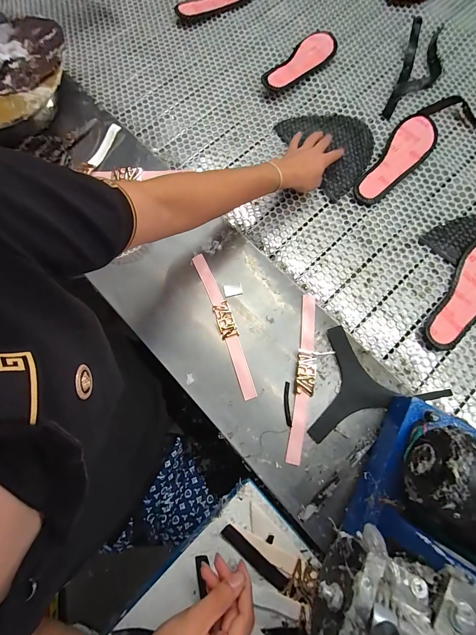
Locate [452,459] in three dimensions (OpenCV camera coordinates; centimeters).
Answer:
(20.2, 13.4, 25.5)

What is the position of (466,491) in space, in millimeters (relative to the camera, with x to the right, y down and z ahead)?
(202, 153, 239)

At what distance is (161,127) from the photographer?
1.864 feet

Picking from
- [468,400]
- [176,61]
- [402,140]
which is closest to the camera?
[468,400]

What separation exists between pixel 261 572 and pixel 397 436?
0.844 feet

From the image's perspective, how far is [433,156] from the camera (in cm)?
53.4

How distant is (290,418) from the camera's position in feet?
1.33

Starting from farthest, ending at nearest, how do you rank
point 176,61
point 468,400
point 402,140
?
point 176,61 > point 402,140 > point 468,400

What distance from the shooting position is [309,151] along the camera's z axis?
18.84 inches

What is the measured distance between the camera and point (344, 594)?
196mm

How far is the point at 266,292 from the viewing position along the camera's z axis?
454 mm

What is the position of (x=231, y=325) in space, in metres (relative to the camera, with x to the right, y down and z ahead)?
(-0.011, 0.013, 0.441)

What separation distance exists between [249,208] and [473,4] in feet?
2.39

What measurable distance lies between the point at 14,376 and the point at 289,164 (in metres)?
0.47

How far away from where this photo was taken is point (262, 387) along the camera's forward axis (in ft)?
1.37

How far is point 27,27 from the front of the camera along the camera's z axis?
20.00 inches

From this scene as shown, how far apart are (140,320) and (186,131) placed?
415 millimetres

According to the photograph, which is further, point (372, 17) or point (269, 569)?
point (372, 17)

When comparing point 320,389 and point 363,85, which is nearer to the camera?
point 320,389

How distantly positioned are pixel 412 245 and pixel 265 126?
0.38 meters

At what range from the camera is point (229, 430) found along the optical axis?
40.2 cm

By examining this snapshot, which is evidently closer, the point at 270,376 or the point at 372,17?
the point at 270,376

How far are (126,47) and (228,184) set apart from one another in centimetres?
56.9
